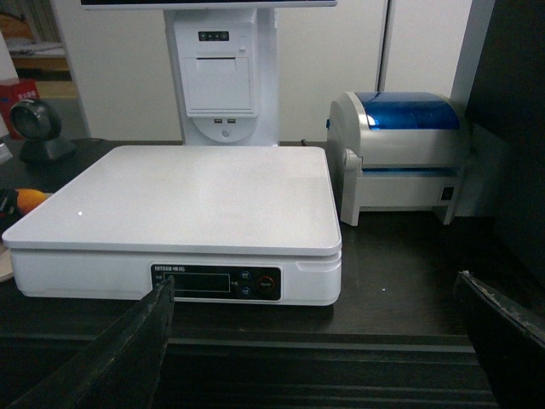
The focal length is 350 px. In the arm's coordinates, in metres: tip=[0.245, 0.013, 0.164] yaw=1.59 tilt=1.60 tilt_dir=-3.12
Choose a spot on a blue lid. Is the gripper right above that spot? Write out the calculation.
Blue lid: pixel (400, 153)
Where the gripper would land: below the image
Error right in the image ≈ 0.151 m
Error up in the image ≈ 0.371 m
Image right, in the arm's axes = (cos(yaw), sin(yaw)) = (cos(1.59), sin(1.59)) = (-0.019, 1.000)
Image up, in the arm's axes = (-sin(yaw), cos(yaw)) = (-1.000, -0.019)
Move = error right * image right + error up * image up = 0.151 * (-0.019, 1.000) + 0.371 * (-1.000, -0.019) = (-0.374, 0.144) m
New position = tip + move = (0.245, 0.013) + (-0.374, 0.144) = (-0.129, 0.157) m
Length of the move = sqrt((-0.374)^2 + 0.144^2) = 0.401 m
Lined up (within 0.02 m)? 0.401 >= 0.02, so no
